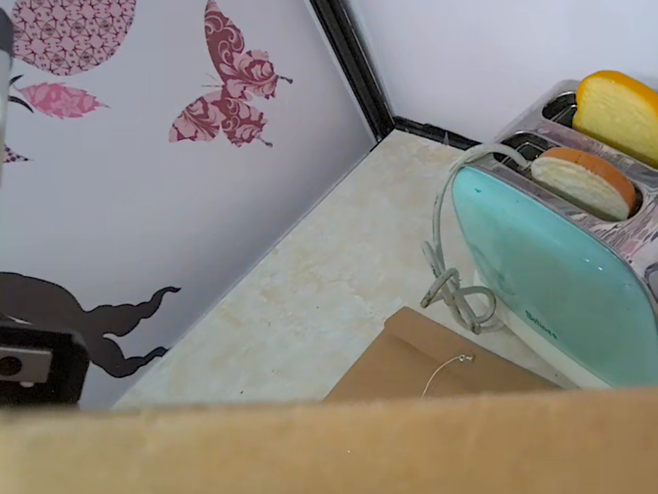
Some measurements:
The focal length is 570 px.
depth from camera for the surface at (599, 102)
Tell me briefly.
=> The estimated depth of the surface at (599, 102) from the camera is 45.0 cm.
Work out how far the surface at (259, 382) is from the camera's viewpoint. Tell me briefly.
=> The camera sees the surface at (259, 382) at a depth of 73.0 cm.
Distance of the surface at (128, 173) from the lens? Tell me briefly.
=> Looking through the camera, the surface at (128, 173) is about 84.5 cm away.
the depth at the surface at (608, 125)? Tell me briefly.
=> From the viewpoint of this photo, the surface at (608, 125) is 44.4 cm away.
